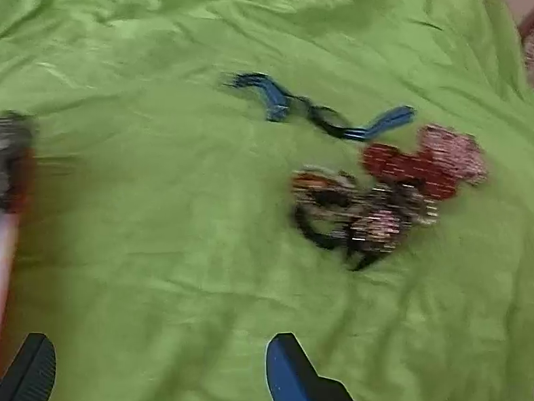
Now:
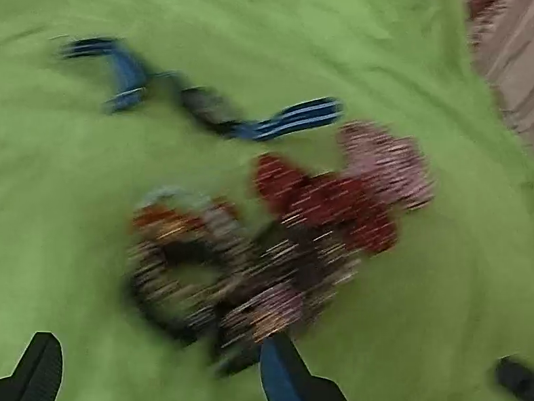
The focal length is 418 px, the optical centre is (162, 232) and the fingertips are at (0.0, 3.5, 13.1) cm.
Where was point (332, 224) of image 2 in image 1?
[414, 180]
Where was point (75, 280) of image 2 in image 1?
[263, 209]
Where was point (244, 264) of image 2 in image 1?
[362, 201]
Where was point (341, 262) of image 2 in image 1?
[423, 204]
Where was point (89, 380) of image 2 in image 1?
[273, 264]
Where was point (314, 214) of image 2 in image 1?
[401, 173]
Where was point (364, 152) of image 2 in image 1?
[435, 143]
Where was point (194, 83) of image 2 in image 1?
[317, 103]
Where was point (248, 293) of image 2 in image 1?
[365, 215]
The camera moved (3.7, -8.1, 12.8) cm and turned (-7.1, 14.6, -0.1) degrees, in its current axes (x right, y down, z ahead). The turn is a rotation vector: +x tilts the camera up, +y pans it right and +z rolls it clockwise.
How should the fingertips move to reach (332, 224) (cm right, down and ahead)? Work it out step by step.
In image 1: (414, 180)
Lens distortion: too large to triangulate
Depth by eye ≈ 21.4 cm
Right of the camera ≈ 9.3 cm
Down from the camera ≈ -0.4 cm
From the fingertips = (right, down, depth) − fingertips = (9.3, -0.4, 21.4) − (0.0, 3.5, 13.1) = (9.3, -3.9, 8.3) cm
Between the fingers? no
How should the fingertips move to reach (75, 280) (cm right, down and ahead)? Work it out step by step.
In image 1: (263, 209)
Lens distortion: small
Corrected for the turn = (263, 209) rotated by (7.1, -14.6, 0.1) degrees = (155, 158)
Disparity in y = 158 − 280 = -122 px
Pixels from centre = 158 − 232 = -74 px
Depth = (focal length × move down − pixels from centre × move ahead) ÷ disparity = (418 × (-8.1) − (-74) × 12.8) ÷ (-122) = (-3385.8 − (-947.2)) ÷ (-122) = -2438.6 ÷ (-122) = 20.0 cm
Right of the camera = (x − centre x) × depth ÷ focal length = (75 − 162) × 20.0 ÷ 418 = -4.2 cm
Down from the camera = (y − centre y) × depth ÷ focal length = (280 − 232) × 20.0 ÷ 418 = 2.3 cm
From the fingertips = (right, down, depth) − fingertips = (-4.2, 2.3, 20.0) − (0.0, 3.5, 13.1) = (-4.2, -1.2, 6.9) cm
Between the fingers? no
